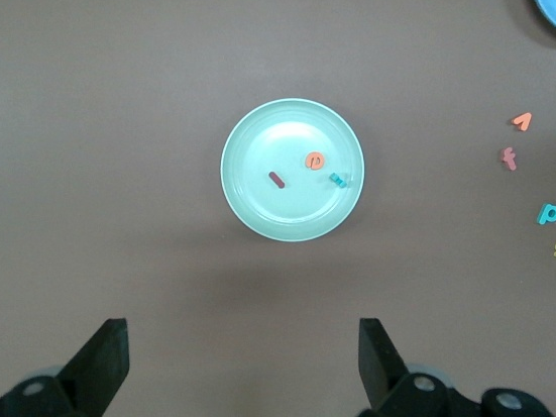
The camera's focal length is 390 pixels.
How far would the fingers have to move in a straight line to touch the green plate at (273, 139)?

approximately 40.4cm

